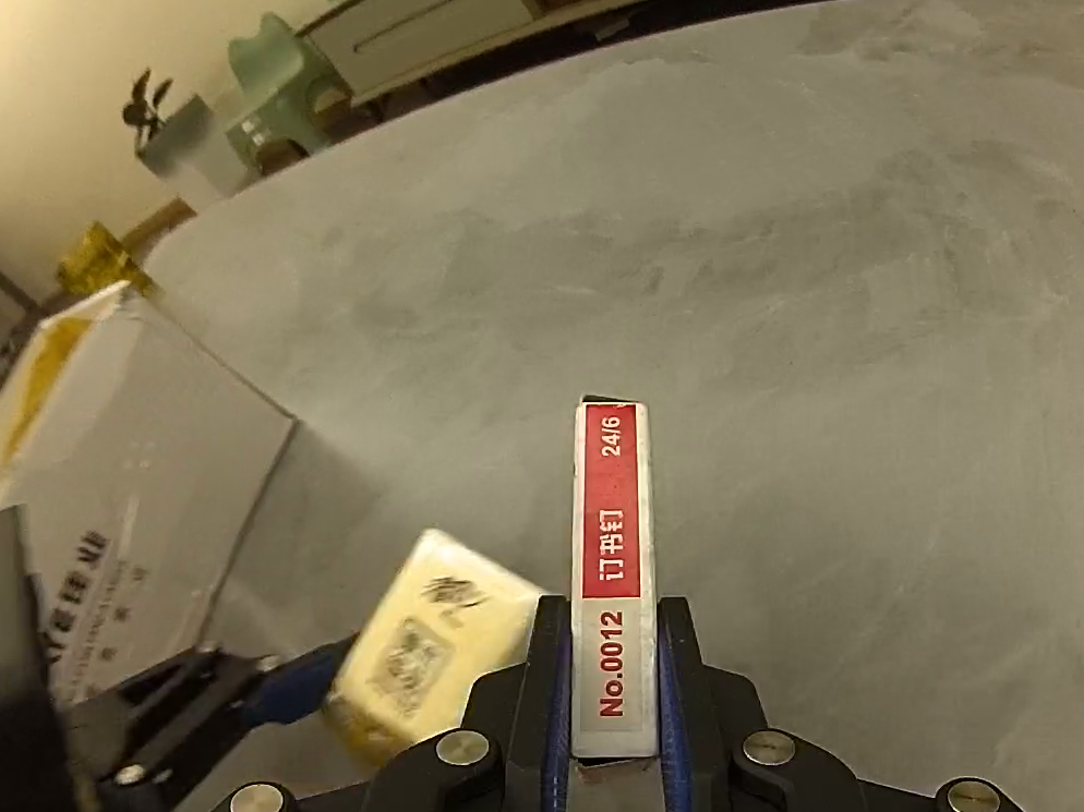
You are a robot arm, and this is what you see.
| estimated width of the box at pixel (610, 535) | 1.4 centimeters |
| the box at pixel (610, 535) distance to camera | 12.1 centimeters |
